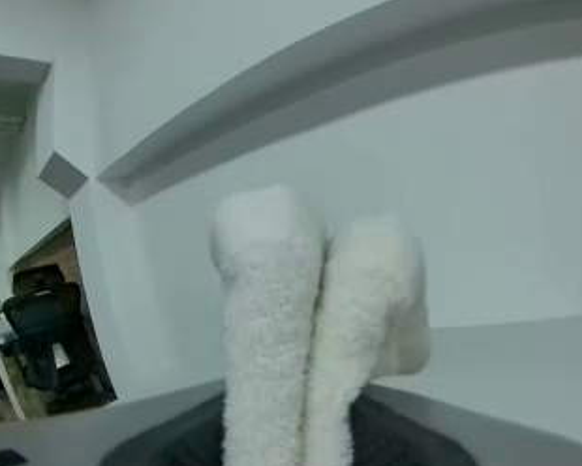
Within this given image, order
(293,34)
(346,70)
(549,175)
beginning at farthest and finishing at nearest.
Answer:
(346,70) → (293,34) → (549,175)

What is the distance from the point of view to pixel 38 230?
6.930ft

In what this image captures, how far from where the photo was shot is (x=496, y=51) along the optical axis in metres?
0.481

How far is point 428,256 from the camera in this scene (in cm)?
62.7

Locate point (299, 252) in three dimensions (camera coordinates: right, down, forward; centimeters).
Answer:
(0.2, 0.6, 8.2)

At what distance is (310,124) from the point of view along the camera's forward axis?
0.754 metres

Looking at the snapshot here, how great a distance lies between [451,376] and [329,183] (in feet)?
1.747

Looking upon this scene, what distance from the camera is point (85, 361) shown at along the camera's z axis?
5.335 feet

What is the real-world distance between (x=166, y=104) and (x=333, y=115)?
0.541 meters

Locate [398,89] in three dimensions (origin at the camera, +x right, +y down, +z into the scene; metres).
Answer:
(0.259, -0.348, 0.616)

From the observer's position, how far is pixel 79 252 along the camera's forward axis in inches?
52.35

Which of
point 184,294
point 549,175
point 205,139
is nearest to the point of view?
point 549,175

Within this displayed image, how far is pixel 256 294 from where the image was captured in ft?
0.247

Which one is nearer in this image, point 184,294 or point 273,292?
point 273,292

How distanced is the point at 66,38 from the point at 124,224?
41.62 inches

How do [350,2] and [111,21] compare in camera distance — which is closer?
[350,2]

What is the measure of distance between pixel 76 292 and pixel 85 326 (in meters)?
0.387

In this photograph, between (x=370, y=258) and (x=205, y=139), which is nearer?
(x=370, y=258)

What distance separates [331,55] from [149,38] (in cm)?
71.9

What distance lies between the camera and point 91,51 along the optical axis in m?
1.158

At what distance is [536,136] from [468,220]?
23.8 cm

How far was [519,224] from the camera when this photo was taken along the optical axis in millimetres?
509

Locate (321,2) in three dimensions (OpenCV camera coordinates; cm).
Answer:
(6.6, -51.4, 53.0)
